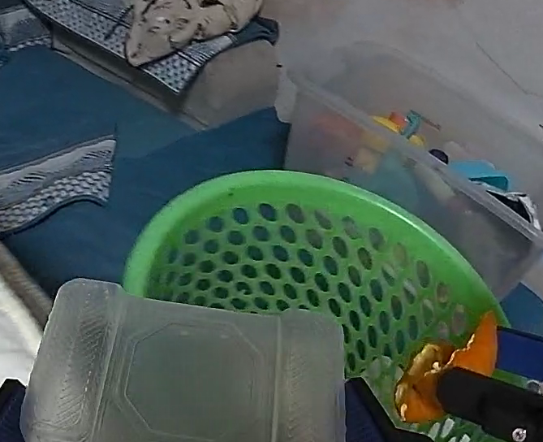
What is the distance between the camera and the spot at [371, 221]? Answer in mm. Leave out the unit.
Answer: 384
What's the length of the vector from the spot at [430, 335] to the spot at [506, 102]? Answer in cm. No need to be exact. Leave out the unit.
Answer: 57
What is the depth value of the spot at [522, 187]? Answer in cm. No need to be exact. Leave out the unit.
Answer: 80
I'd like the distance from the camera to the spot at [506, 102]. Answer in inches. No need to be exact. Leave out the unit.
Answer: 31
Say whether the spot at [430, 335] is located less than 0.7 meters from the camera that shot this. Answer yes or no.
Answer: Yes
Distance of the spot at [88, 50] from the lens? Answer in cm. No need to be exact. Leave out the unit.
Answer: 106
